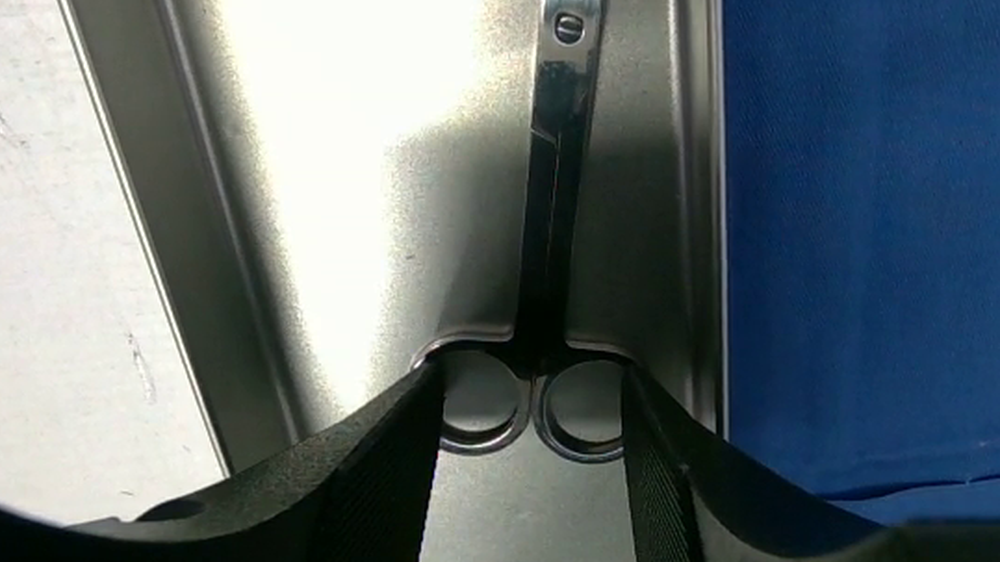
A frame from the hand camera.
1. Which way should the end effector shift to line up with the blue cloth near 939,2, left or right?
Right.
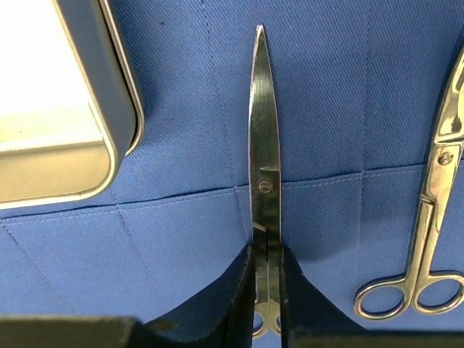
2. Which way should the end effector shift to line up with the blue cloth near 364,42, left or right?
Right.
